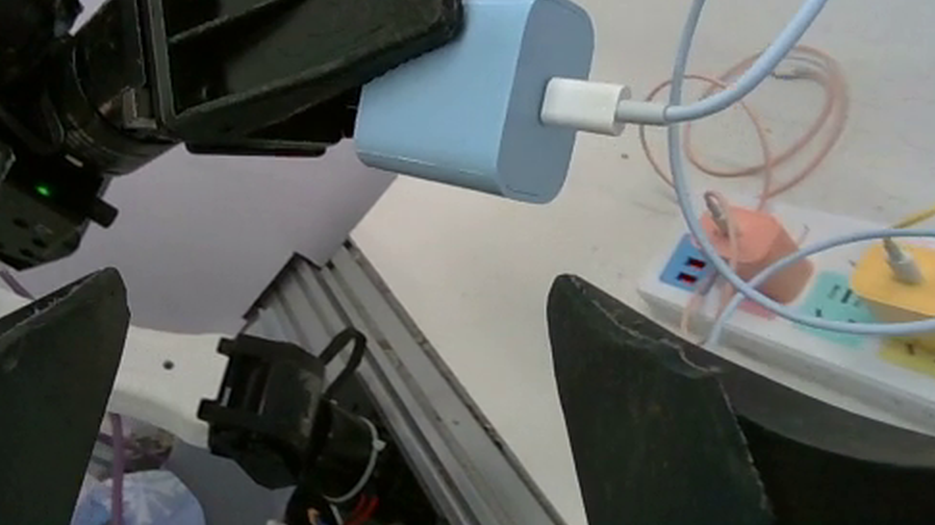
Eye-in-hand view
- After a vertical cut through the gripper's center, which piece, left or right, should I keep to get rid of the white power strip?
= left
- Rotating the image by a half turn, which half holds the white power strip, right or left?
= left
